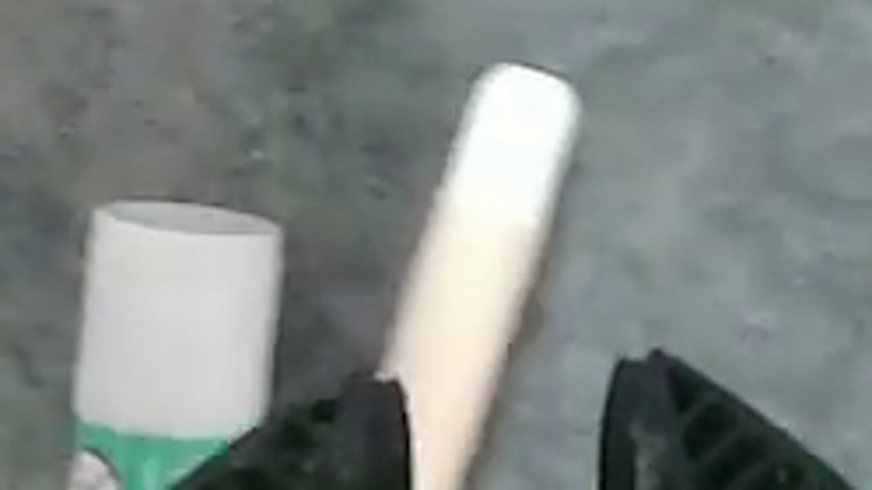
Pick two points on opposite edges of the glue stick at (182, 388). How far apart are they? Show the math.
True size ≈ 2.0 cm
Edges: (76, 379), (268, 396)
Apparent size = √((268 - 76)² + (396 - 379)²) = 193 px
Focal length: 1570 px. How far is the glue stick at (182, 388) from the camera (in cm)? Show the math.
Depth = focal length × true size / apparent size = 1570 × 2.0 / 193 = 16.3 cm
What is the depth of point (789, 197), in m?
0.18
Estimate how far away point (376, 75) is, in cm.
17.6
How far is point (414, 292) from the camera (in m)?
0.17
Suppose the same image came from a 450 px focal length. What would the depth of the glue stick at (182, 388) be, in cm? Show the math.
Depth = focal length × true size / apparent size = 450 × 2.0 / 193 = 4.7 cm
